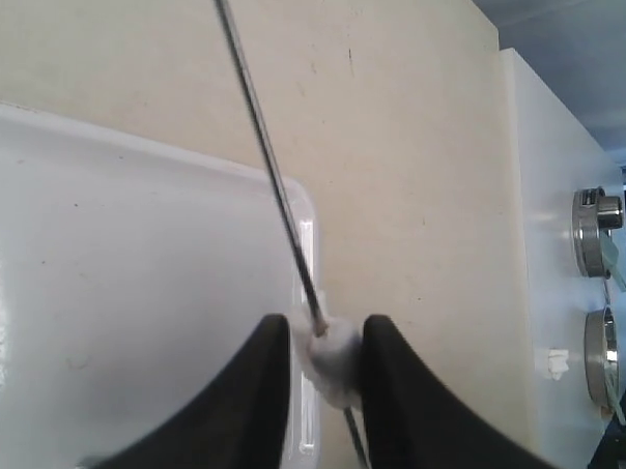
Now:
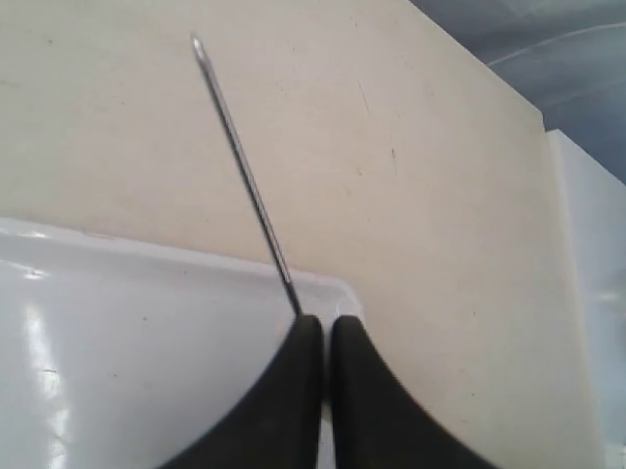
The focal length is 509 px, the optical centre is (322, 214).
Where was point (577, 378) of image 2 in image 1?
[514, 289]
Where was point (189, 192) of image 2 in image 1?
[123, 68]
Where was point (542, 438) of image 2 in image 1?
[479, 342]
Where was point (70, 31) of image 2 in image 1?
out of view
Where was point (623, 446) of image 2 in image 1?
[550, 350]
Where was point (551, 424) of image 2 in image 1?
[488, 330]
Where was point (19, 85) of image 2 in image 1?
out of view
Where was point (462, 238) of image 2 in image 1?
[415, 149]
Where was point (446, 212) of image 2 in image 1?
[400, 121]
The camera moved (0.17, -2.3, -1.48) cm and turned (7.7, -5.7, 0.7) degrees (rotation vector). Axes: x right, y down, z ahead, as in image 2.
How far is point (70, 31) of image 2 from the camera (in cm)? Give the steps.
In image 1: out of view, so can't triangulate
Depth ≈ 24.7 cm
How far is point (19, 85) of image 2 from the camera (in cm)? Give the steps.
In image 1: out of view, so can't triangulate
Depth ≈ 22.4 cm
